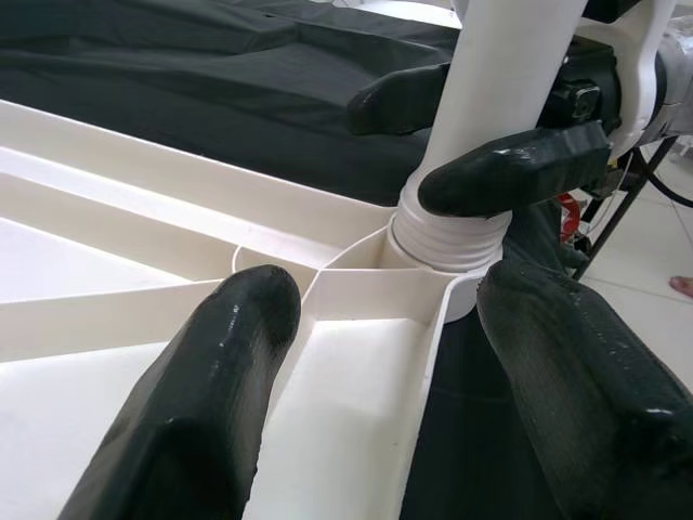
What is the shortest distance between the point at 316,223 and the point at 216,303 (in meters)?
0.173

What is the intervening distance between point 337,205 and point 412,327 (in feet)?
0.272

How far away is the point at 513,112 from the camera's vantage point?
5.86 inches

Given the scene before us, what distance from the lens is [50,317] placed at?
0.167 meters

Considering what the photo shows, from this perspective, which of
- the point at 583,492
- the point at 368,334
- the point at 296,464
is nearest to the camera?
the point at 583,492

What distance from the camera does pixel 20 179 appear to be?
239mm

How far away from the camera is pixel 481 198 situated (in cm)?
15.0

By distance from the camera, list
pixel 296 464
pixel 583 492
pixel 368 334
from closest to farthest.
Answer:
pixel 583 492, pixel 296 464, pixel 368 334

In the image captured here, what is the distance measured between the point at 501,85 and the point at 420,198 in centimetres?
4.7

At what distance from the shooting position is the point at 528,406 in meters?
0.077

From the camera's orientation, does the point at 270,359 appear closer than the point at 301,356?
Yes

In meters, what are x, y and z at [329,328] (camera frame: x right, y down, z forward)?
(-0.010, 0.031, 0.196)

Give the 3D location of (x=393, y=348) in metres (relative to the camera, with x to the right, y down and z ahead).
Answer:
(0.018, 0.040, 0.192)

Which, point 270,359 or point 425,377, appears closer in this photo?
point 270,359

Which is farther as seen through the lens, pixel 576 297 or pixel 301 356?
pixel 301 356

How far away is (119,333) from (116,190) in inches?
4.90

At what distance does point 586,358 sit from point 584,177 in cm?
11.8

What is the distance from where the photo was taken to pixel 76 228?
0.764ft

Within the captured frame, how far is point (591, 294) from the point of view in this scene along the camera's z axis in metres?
0.073

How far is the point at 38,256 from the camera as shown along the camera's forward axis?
222 mm

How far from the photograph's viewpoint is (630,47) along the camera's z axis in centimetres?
17.2

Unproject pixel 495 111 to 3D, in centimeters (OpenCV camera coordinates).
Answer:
(5.0, -5.1, 14.9)

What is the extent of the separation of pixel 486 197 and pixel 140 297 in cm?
13.9
